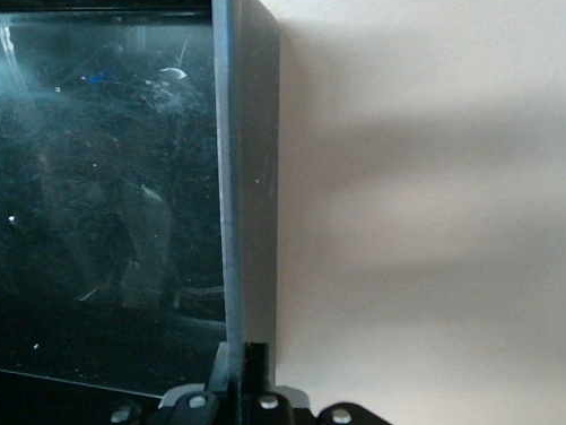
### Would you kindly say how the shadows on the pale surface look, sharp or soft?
Soft and blurry

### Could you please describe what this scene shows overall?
On the left is a dark, glossy surface covered in scratches and scuffs, bordered by a grey upright edge. To the right is a plain, pale surface with soft shadows across it. Dark gripper parts with round metal fasteners show along the bottom edge.

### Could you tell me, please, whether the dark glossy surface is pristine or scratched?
It is scratched and scuffed.

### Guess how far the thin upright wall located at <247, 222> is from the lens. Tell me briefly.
That's 12.4 centimeters.

